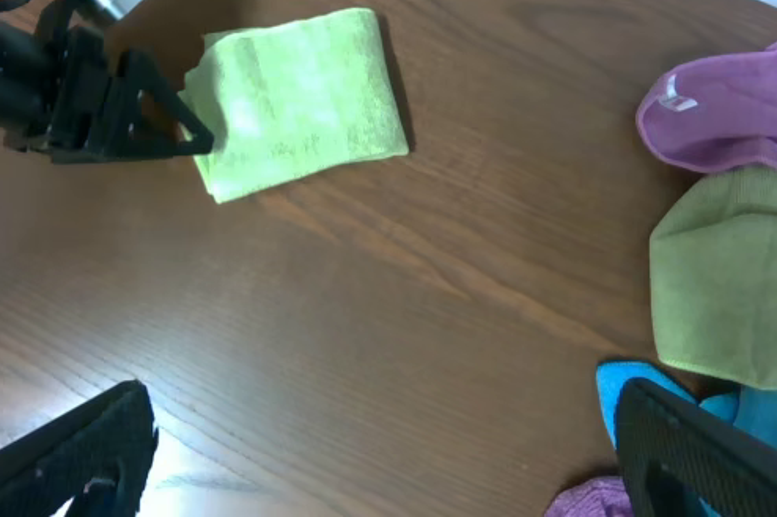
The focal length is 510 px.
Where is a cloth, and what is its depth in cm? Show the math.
Pixel: (288, 93)
Endpoints: (271, 28), (306, 175)
Apparent size = sqrt((306 - 271)**2 + (175 - 28)**2) = 151 px
Physical size ~ 11.7 cm
Distance from the camera = focal length * physical size / apparent size = 510 * 11.7 / 151 = 39.5 cm
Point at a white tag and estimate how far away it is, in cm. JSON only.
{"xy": [675, 102], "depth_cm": 40.3}
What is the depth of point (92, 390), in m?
0.358
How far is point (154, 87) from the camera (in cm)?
30.6
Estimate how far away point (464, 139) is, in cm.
40.9
